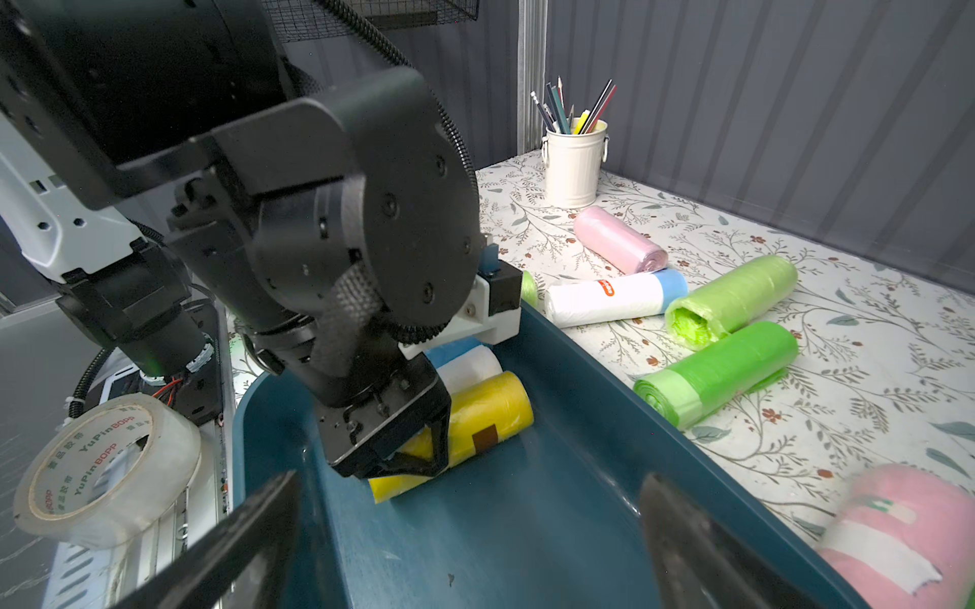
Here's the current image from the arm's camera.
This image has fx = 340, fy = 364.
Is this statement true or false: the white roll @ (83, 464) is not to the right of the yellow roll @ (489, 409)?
true
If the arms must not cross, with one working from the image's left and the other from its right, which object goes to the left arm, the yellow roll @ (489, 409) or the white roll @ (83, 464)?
the white roll
